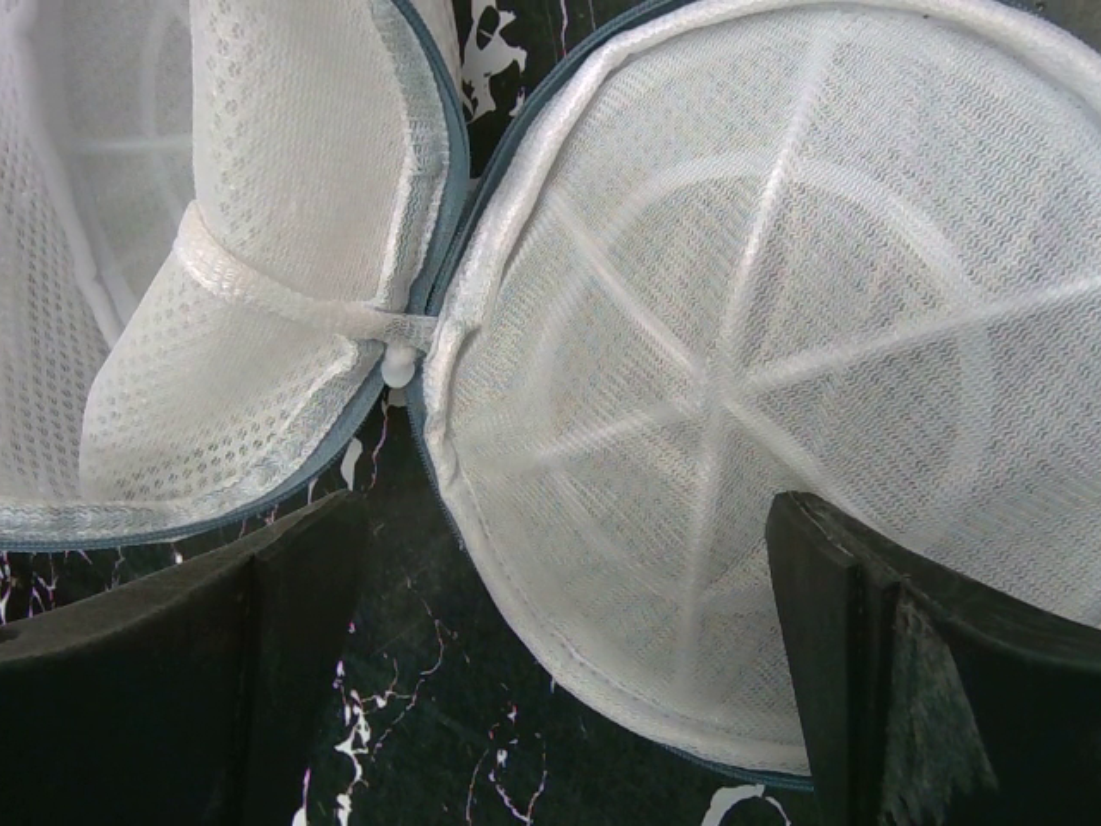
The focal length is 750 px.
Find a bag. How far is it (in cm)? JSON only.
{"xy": [833, 262], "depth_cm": 14.0}
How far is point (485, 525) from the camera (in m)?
0.183
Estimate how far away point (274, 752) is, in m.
0.104
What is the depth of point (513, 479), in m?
0.178
